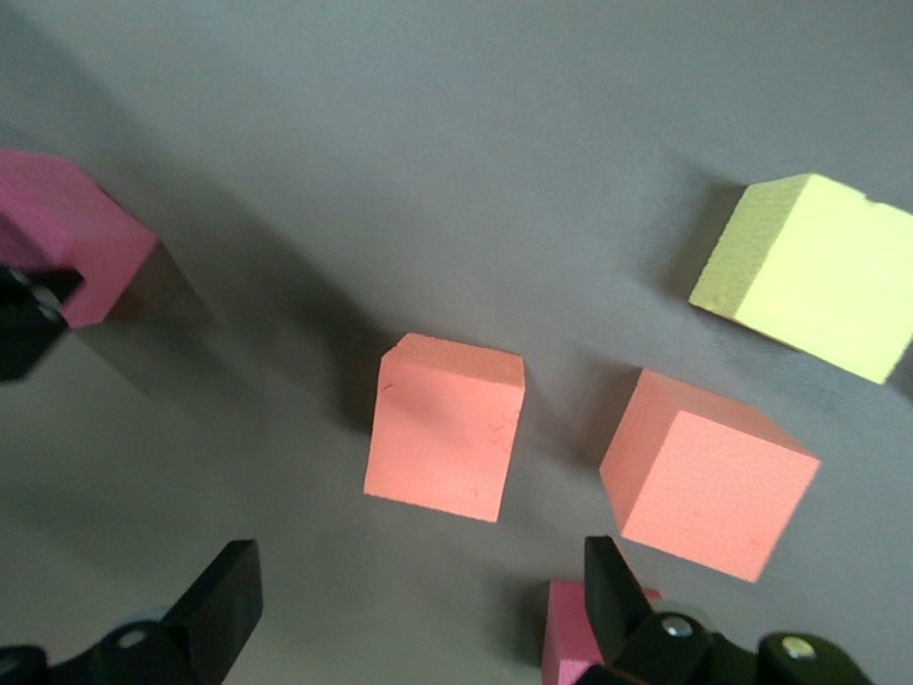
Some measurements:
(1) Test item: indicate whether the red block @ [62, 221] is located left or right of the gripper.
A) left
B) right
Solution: A
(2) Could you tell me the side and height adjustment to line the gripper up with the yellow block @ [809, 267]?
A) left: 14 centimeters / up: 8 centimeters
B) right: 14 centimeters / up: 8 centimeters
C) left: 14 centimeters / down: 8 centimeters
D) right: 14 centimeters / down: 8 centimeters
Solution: B
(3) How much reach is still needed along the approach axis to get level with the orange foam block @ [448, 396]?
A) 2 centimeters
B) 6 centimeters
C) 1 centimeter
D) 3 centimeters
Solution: B
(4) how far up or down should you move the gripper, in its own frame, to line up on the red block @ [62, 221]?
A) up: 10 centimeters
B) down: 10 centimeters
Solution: A
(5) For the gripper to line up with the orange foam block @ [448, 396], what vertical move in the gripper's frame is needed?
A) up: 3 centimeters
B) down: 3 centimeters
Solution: A
